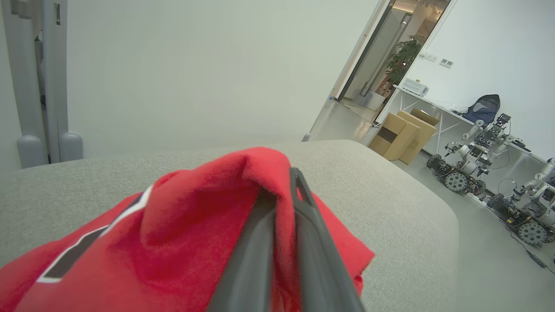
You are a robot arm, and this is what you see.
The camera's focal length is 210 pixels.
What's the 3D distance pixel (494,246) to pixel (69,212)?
272 cm

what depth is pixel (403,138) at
225 cm

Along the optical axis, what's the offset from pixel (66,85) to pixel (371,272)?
-12 cm

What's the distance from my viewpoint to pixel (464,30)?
262 cm

